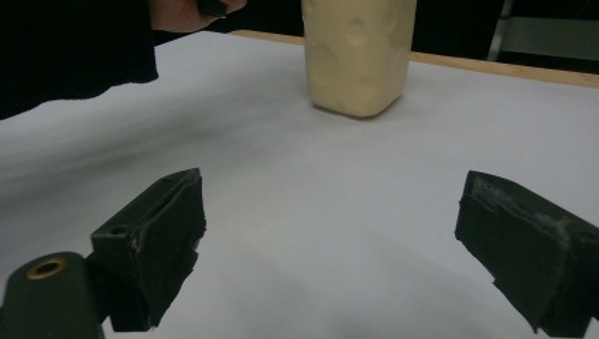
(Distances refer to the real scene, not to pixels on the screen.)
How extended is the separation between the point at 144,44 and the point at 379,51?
0.181 metres

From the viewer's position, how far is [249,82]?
0.398 m

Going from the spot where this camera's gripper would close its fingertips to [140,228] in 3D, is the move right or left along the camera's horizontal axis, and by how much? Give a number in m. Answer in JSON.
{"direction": "left", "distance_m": 0.042}

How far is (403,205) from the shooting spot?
205mm

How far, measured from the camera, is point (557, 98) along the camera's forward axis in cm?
30.0

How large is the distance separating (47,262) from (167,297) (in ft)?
0.084

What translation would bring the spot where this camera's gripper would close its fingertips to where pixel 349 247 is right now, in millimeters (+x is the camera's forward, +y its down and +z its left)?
(69, 40, -21)

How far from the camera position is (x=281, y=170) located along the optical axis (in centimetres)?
24.6

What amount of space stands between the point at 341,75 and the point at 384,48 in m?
0.043

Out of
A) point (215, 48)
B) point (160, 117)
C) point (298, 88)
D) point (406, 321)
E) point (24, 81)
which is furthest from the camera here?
point (215, 48)

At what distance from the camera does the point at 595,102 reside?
287 millimetres

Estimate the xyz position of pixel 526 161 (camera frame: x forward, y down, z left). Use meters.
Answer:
(0.227, -0.006, -0.169)

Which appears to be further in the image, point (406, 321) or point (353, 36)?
point (353, 36)

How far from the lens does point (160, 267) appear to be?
0.228 feet

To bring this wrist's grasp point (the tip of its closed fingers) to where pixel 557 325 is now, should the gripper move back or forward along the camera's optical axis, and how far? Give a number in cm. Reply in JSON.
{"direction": "back", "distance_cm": 4.7}

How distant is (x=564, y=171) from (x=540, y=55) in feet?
5.126

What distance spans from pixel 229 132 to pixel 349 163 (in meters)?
0.126

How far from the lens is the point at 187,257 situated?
0.082 meters

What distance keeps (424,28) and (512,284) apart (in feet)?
6.152

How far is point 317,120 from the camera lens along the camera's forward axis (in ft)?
0.995

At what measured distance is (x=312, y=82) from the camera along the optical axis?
30.1cm

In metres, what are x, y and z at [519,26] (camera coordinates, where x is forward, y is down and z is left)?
(1.359, -0.638, -0.982)

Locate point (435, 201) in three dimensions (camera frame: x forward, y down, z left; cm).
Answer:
(20.4, 2.1, -9.1)

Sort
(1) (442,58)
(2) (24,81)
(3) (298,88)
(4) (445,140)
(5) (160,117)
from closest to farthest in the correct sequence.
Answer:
(2) (24,81) < (4) (445,140) < (5) (160,117) < (3) (298,88) < (1) (442,58)

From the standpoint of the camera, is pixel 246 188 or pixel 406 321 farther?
pixel 246 188

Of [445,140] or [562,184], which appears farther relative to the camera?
[445,140]

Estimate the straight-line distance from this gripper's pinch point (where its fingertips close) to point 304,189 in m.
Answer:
0.113
